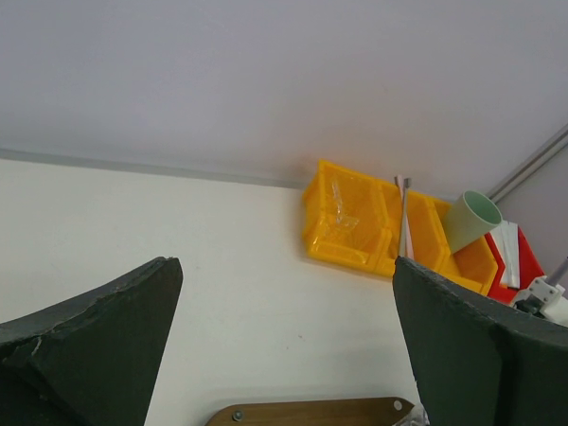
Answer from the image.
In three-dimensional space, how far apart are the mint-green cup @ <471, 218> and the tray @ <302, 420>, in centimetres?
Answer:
46.3 centimetres
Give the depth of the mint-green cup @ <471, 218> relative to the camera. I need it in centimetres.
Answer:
66.6 centimetres
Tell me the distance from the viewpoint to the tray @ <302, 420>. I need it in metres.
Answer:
0.419 metres
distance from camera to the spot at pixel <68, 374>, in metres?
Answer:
0.076 metres
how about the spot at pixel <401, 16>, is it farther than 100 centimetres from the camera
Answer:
no
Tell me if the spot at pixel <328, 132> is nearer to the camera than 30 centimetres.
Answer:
no
